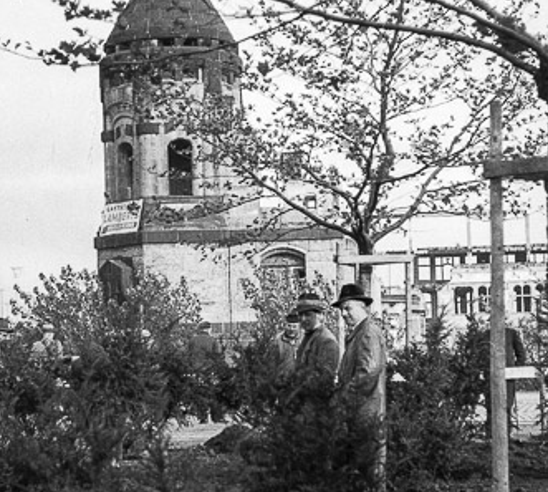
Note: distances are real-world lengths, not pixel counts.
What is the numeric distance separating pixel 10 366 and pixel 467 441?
18.2 ft

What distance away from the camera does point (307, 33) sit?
19.1 m

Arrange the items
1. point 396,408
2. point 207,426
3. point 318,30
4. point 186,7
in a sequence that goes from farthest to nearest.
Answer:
point 207,426, point 318,30, point 396,408, point 186,7

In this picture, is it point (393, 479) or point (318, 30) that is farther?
point (318, 30)

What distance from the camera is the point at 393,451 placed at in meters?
11.3

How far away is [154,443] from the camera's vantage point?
25.3 ft

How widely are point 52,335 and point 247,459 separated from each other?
9.65 meters

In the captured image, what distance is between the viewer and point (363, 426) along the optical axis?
9.11 m

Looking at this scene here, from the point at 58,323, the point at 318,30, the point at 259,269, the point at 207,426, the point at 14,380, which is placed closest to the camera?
the point at 14,380

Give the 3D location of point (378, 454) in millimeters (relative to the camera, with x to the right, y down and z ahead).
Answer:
(653, 1311, 9082)

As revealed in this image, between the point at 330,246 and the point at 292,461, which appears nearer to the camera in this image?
the point at 292,461

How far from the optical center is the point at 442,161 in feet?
66.8

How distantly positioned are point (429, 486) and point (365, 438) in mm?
3550

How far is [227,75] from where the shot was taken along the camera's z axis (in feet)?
74.9

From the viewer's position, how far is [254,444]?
30.3ft

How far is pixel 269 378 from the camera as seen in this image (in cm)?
979

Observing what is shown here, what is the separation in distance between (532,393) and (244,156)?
1590 centimetres

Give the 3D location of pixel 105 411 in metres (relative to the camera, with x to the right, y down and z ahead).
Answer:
(-0.94, 0.91, 7.87)

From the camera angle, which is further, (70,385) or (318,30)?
(318,30)

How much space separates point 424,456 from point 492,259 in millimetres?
4709

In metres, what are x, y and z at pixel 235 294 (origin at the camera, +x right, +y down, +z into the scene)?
(-1.79, 2.22, 66.25)

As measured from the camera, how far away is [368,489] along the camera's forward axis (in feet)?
29.8

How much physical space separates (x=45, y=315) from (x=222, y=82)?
44.8ft
